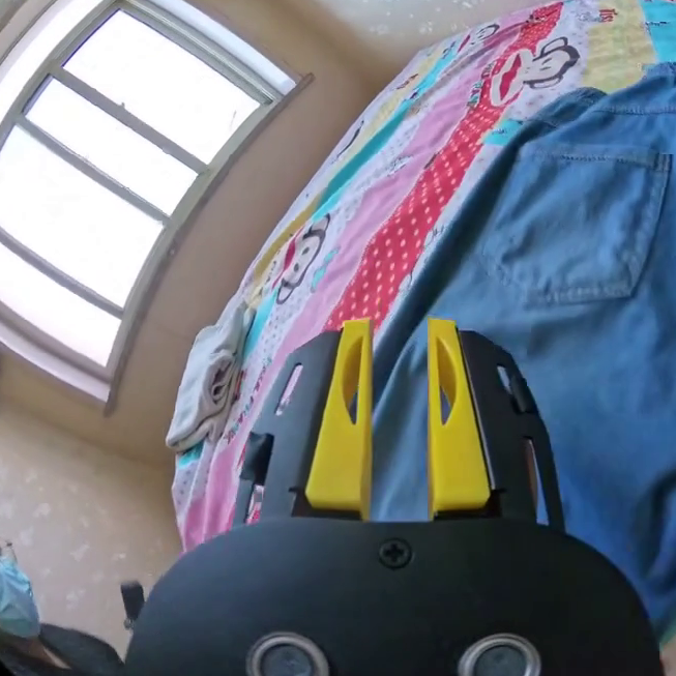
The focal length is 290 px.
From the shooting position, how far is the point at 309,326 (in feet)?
1.640

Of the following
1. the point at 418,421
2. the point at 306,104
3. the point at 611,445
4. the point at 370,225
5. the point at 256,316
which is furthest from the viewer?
the point at 306,104

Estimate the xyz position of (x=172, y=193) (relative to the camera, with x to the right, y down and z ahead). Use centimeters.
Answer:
(-95.2, -78.2, 138.3)

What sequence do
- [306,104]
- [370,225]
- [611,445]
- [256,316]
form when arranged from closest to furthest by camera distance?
1. [611,445]
2. [370,225]
3. [256,316]
4. [306,104]

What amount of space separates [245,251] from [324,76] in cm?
109.1

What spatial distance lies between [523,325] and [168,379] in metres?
1.738

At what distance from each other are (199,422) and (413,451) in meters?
0.573

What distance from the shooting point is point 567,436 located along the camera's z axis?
141mm

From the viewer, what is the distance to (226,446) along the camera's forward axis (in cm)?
54.1

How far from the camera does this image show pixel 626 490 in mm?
99

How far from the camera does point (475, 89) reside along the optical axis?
1.396ft

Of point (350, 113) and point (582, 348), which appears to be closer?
point (582, 348)

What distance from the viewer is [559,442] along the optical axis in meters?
0.144

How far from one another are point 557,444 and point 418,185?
41.8 centimetres

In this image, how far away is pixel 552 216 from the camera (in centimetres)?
19.5

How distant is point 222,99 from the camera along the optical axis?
132.6 centimetres

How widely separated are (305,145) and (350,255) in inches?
49.41

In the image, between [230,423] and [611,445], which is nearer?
[611,445]

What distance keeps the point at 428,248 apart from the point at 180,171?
1.649 m

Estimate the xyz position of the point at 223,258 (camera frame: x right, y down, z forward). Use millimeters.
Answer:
(-600, -400, 1420)

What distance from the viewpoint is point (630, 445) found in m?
0.106

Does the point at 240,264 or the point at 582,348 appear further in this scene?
the point at 240,264

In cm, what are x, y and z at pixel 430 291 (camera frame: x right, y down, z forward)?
(9.6, -4.9, 29.1)
